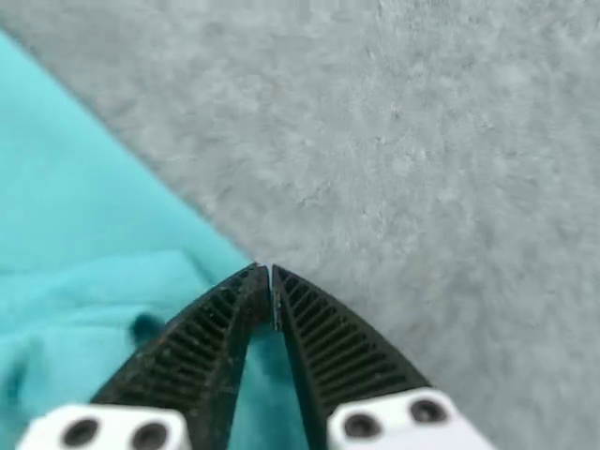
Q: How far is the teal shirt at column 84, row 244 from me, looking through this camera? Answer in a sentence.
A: Measured from the camera, the teal shirt at column 84, row 244 is 12.6 centimeters away.
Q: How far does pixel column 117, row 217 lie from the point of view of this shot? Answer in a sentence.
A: Pixel column 117, row 217 has a depth from the camera of 12.8 centimeters.
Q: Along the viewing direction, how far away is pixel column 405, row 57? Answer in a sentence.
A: Pixel column 405, row 57 sits 16.2 centimeters from the camera.
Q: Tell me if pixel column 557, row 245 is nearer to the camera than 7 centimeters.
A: no
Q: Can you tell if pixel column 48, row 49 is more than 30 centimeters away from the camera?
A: no
